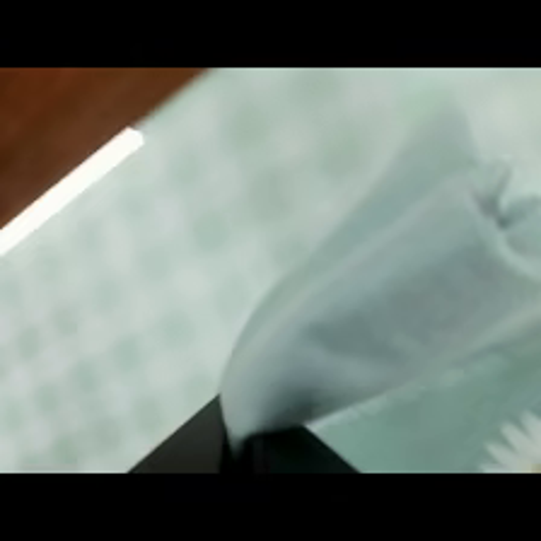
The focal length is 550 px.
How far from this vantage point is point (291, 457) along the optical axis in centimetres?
14.1

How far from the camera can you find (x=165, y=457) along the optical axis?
0.458 ft
